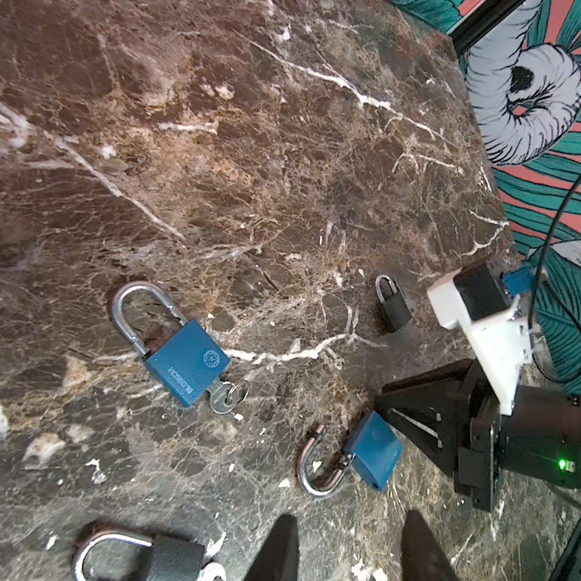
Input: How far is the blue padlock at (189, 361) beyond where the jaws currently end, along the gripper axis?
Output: 126 millimetres
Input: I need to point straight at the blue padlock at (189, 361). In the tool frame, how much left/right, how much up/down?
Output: left: 88 millimetres / down: 34 millimetres
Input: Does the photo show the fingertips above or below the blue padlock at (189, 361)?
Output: below
